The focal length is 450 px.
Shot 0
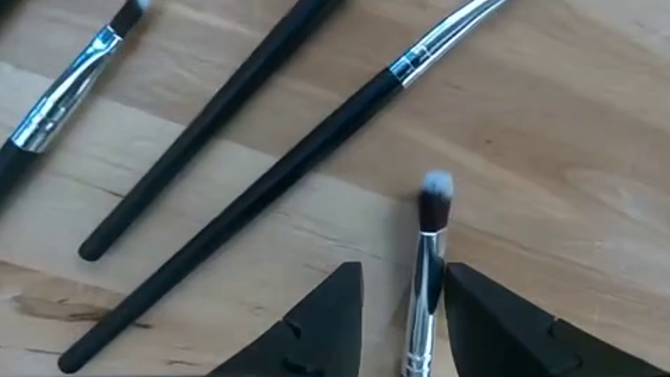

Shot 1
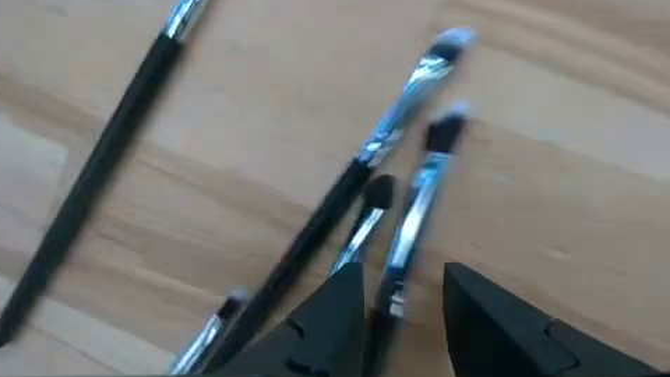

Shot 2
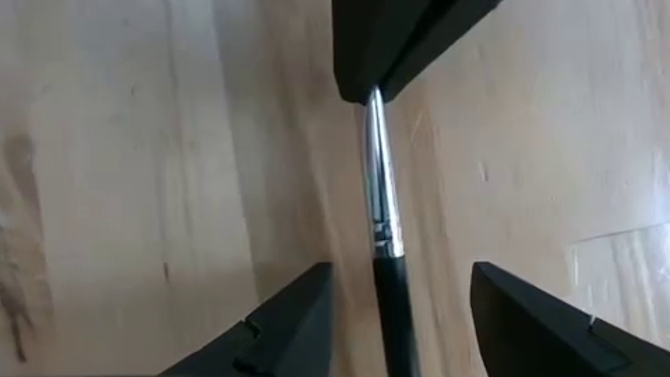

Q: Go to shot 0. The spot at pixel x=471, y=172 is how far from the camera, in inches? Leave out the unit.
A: 3.9
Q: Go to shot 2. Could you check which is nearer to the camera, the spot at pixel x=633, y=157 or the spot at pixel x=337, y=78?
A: spot at pixel x=337, y=78
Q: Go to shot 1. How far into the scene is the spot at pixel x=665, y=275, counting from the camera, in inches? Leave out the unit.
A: 3.9
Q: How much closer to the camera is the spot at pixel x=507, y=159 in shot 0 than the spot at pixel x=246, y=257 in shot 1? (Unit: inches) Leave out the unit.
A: 1.0
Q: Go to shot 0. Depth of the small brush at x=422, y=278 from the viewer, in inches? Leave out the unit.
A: 4.1
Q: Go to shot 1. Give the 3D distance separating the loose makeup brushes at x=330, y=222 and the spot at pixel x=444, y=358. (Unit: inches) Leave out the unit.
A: 1.8
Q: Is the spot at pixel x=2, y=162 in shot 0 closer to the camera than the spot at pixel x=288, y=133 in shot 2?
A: Yes
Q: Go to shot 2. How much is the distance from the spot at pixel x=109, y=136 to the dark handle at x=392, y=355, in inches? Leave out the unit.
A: 3.3
